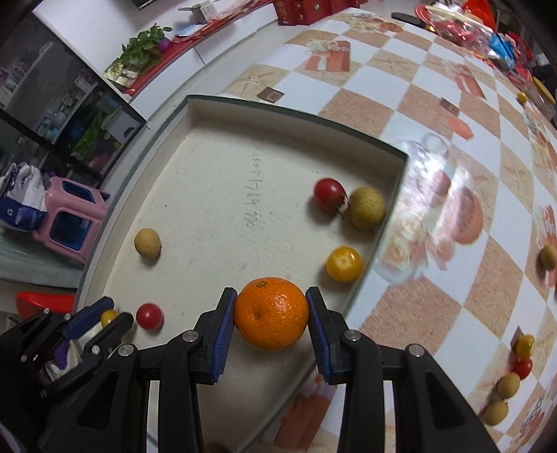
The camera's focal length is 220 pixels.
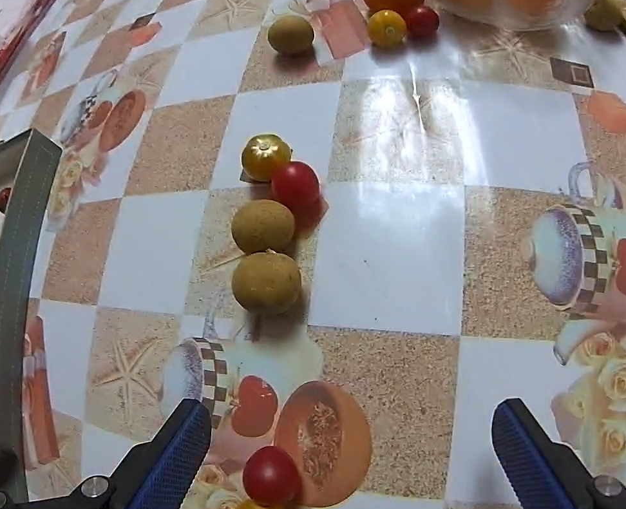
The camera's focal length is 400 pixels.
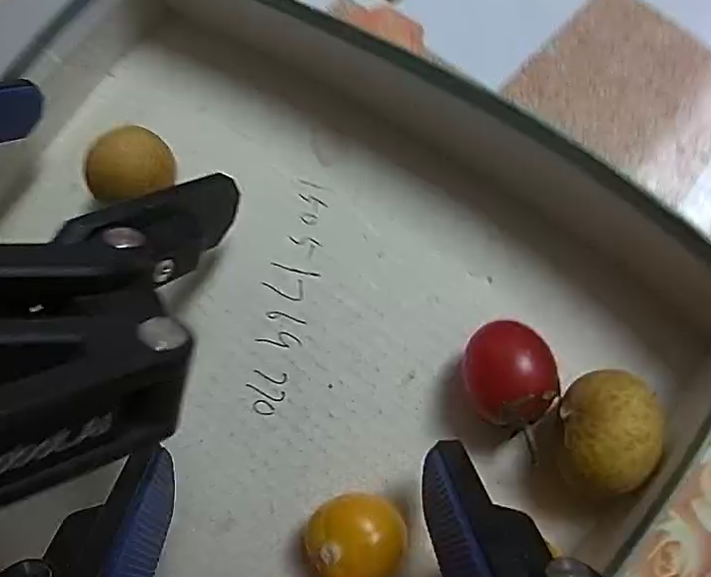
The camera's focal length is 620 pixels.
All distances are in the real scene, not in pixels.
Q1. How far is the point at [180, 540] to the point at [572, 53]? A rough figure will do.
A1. 180 millimeters

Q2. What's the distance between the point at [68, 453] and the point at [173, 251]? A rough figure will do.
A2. 49 millimeters

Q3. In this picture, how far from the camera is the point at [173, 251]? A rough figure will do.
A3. 117 millimeters

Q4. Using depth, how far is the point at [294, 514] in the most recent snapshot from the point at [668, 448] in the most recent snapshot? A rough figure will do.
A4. 89 millimeters

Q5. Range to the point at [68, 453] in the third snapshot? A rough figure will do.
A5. 80 millimeters

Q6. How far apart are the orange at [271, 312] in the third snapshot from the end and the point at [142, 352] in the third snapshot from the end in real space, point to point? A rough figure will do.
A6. 61 millimeters

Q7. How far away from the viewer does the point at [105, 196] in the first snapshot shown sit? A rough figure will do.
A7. 1033 millimeters

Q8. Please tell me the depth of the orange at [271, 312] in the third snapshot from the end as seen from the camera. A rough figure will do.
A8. 97 millimeters

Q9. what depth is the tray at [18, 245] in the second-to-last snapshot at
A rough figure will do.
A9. 222 millimeters

